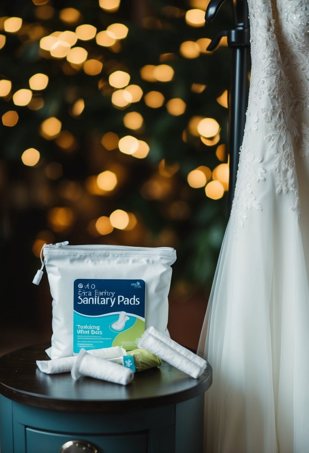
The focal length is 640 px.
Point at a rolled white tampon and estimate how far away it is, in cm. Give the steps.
Pixel: (71, 360)
Endpoints: (39, 368), (125, 349)
Apparent size = √((125 − 39)² + (368 − 349)²) = 88 px
Physical size ≈ 12.5 cm
Depth = focal length × physical size / apparent size = 640 × 12.5 / 88 = 90.9 cm
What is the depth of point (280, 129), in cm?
94.0
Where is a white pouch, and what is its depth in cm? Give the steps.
Pixel: (105, 294)
Endpoints: (53, 308), (170, 278)
Apparent size = √((170 − 53)² + (308 − 278)²) = 121 px
Physical size ≈ 18.1 cm
Depth = focal length × physical size / apparent size = 640 × 18.1 / 121 = 95.7 cm
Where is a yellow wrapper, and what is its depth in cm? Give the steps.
Pixel: (144, 359)
Endpoints: (126, 352), (160, 364)
Apparent size = √((160 − 126)² + (364 − 352)²) = 36 px
Physical size ≈ 5.1 cm
Depth = focal length × physical size / apparent size = 640 × 5.1 / 36 = 90.7 cm
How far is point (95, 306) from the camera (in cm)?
95.5
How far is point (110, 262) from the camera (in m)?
0.965
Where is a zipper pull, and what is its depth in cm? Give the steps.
Pixel: (42, 262)
Endpoints: (32, 282), (64, 240)
Apparent size = √((64 − 32)² + (282 − 240)²) = 53 px
Physical size ≈ 8.1 cm
Depth = focal length × physical size / apparent size = 640 × 8.1 / 53 = 97.8 cm
